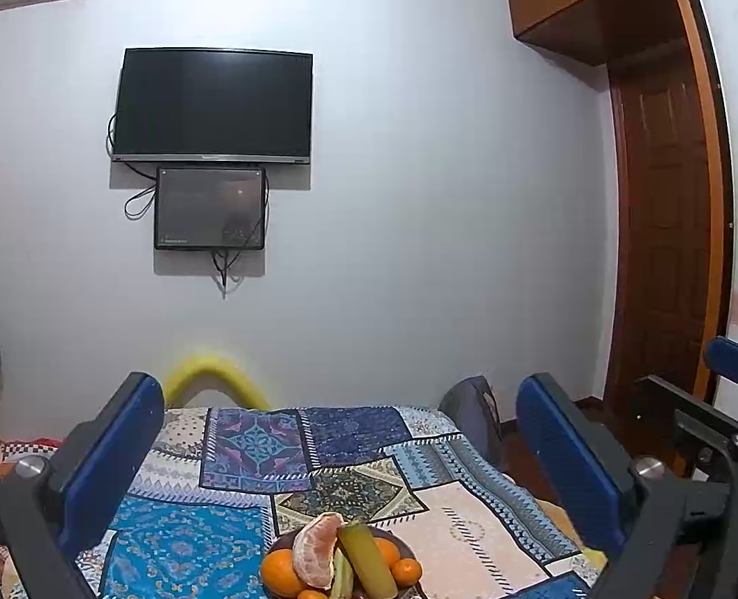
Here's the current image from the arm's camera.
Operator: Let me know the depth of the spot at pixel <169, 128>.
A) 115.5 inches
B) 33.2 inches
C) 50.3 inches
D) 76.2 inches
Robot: C) 50.3 inches
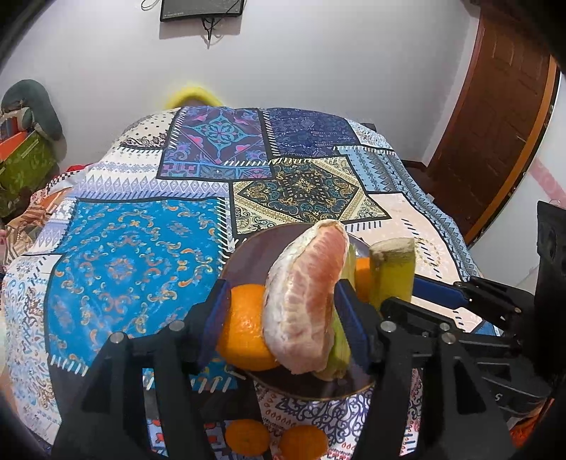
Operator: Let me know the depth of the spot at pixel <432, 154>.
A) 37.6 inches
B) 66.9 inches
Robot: B) 66.9 inches
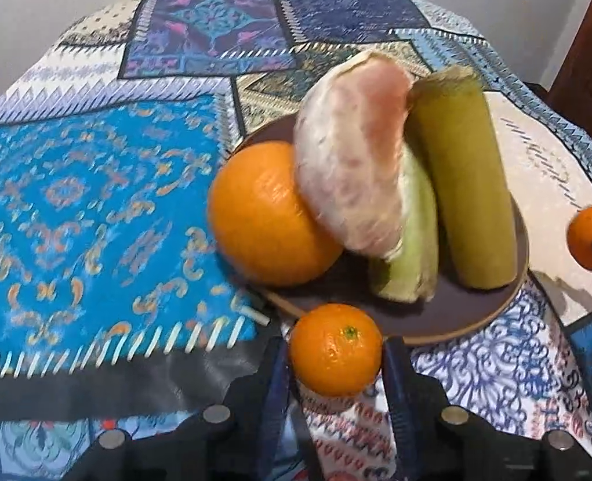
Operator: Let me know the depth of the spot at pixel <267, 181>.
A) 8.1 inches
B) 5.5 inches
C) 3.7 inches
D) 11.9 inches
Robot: B) 5.5 inches
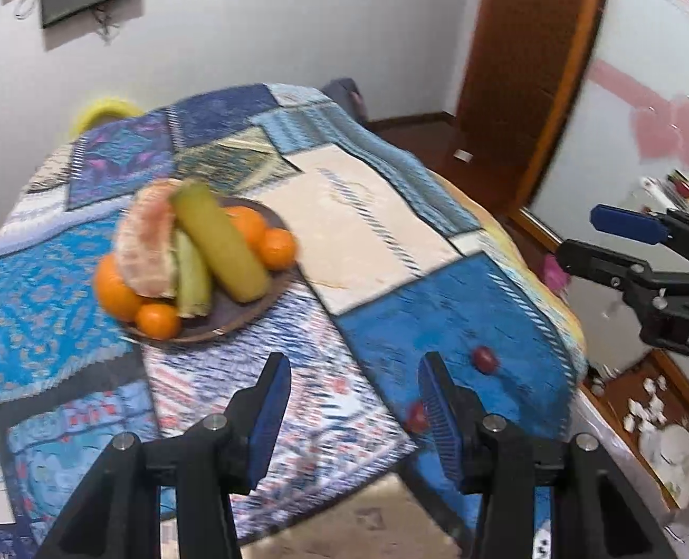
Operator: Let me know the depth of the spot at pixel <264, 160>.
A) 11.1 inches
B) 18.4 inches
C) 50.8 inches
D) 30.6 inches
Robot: B) 18.4 inches
